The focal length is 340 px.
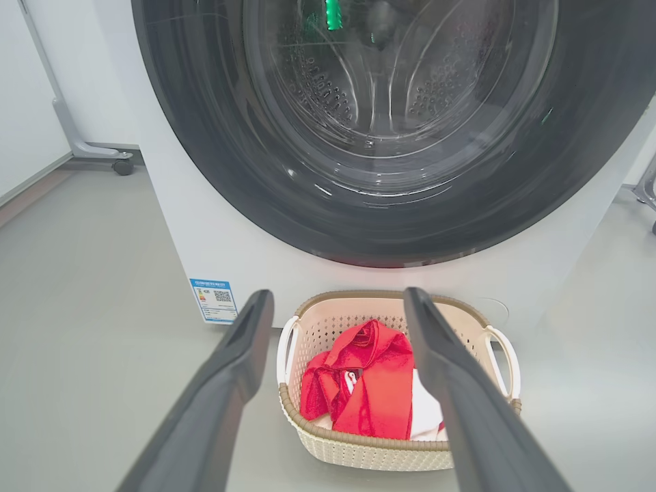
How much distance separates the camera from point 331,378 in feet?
1.466

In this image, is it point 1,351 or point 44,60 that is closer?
point 1,351

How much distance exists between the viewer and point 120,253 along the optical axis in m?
0.703

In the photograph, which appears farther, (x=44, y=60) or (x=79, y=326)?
(x=44, y=60)

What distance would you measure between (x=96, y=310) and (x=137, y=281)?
8.7 centimetres

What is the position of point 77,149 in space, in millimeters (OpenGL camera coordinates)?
(-722, 280, -971)

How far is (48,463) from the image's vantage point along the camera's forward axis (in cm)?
38.6

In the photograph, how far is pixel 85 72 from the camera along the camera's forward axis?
0.870m

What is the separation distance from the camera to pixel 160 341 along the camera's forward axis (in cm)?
54.7

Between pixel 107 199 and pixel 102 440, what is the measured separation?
63.8 centimetres

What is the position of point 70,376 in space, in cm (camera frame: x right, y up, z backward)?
(-37.9, -19.2, -47.9)

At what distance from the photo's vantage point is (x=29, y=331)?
526 mm

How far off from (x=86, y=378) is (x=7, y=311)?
21.3 centimetres

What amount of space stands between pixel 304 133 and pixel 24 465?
1.738 feet

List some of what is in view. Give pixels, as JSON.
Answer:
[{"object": "washing machine door", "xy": [201, 158]}]

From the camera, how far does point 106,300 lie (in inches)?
23.58

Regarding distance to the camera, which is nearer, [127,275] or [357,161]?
[357,161]

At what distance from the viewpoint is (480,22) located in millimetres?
337
